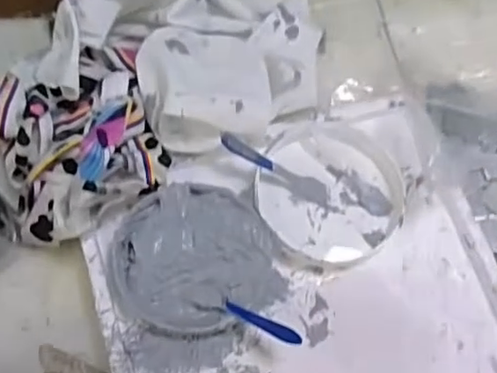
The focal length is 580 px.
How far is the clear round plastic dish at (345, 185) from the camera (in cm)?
39.3
